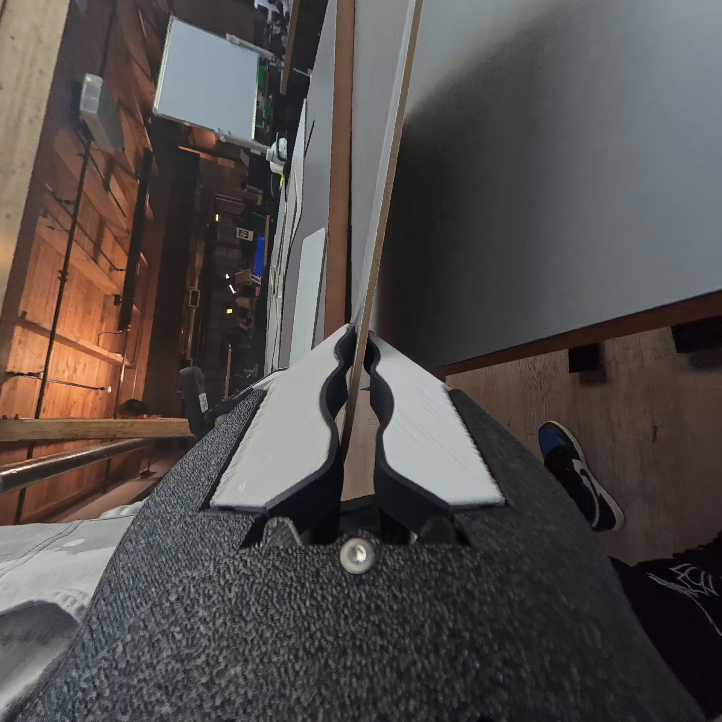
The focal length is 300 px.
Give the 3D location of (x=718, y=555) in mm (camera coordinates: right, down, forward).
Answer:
(574, 313, 486)

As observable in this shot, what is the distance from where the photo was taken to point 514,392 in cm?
102.6

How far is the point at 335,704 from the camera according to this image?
38 millimetres

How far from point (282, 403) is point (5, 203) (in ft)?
14.97

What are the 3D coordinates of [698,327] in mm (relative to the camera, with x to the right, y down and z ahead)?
(664, -66, 595)

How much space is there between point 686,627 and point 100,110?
570.5 cm

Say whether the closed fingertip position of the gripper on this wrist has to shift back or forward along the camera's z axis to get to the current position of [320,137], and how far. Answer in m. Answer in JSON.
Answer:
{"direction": "forward", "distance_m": 0.408}

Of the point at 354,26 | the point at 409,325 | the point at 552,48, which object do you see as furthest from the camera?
the point at 354,26

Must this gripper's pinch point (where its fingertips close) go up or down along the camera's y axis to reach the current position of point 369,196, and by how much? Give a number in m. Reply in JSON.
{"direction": "up", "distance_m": 0.196}

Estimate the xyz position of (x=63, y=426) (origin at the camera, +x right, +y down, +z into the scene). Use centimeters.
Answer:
(-270.5, 59.4, 275.7)

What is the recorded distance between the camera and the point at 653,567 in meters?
0.49

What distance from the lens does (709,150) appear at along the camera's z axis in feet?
0.32

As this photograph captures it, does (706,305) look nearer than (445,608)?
No

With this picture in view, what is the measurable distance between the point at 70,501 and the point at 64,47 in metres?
6.04

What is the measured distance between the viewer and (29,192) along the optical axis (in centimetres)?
294.1

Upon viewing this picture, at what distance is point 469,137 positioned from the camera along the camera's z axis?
0.691 ft

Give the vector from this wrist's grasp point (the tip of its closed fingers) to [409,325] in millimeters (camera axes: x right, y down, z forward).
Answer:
(44, -18, 120)

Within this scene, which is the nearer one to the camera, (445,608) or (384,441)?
(445,608)

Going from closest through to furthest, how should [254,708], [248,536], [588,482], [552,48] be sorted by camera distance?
[254,708], [248,536], [552,48], [588,482]

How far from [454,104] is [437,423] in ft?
0.86

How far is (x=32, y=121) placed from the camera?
3030mm

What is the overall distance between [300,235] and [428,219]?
52.1 cm

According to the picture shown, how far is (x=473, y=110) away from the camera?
0.684 feet

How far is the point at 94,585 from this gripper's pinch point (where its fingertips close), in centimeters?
30.5

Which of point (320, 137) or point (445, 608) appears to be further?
point (320, 137)

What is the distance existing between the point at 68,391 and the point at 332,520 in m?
6.59

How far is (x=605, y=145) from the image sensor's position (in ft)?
0.42
